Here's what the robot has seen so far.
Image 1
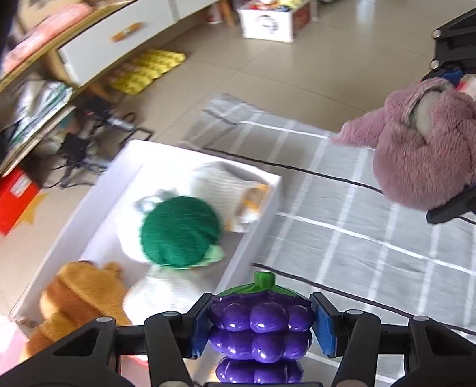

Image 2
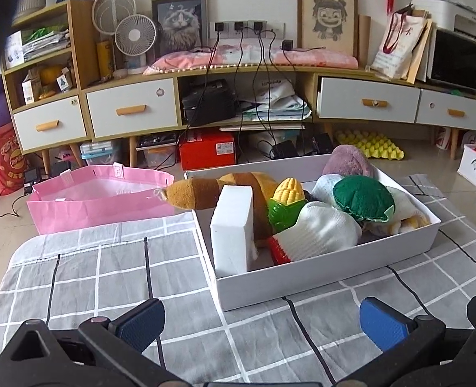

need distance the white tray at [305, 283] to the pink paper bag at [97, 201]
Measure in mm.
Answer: approximately 296 mm
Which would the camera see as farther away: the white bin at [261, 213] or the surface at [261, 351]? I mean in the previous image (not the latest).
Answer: the white bin at [261, 213]
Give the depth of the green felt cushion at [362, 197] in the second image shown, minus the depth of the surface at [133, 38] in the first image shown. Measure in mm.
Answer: -591 mm
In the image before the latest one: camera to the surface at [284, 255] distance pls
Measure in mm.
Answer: approximately 303 mm
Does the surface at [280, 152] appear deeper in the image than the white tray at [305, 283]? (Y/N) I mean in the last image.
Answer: Y
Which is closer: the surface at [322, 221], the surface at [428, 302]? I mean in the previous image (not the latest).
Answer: the surface at [428, 302]
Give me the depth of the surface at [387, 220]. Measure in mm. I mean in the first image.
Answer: approximately 305 mm
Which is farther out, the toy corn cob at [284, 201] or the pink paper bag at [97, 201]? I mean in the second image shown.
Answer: the pink paper bag
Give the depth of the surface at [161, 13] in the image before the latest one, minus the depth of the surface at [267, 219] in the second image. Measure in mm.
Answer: 589 mm
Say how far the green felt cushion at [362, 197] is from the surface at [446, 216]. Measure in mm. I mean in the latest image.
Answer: approximately 220 mm
